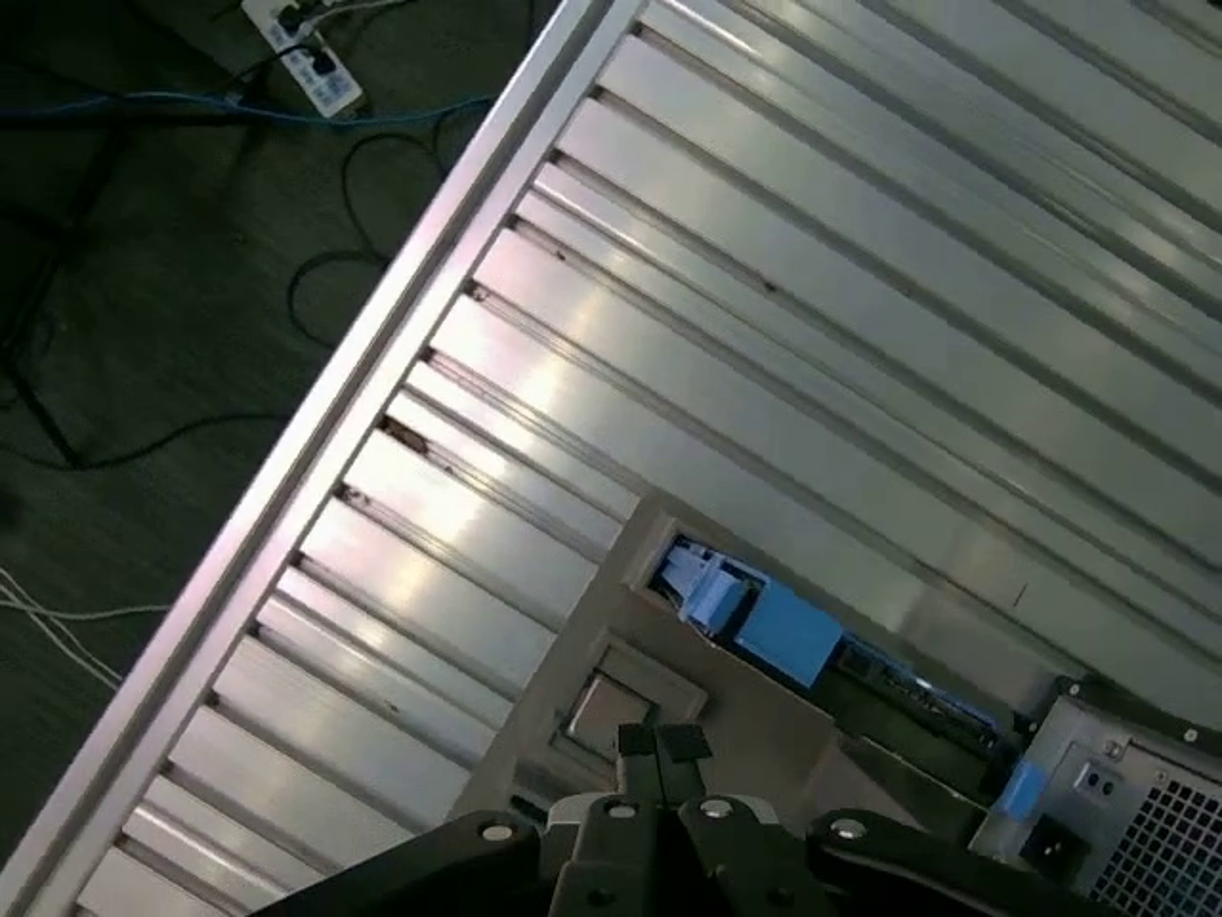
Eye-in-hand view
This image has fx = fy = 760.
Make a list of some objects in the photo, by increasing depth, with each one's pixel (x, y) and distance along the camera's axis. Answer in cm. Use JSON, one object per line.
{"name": "metal power supply unit", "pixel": [1116, 799], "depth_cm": 32.8}
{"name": "black cable", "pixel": [325, 258], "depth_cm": 121.8}
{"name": "white power strip", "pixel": [333, 94], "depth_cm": 122.0}

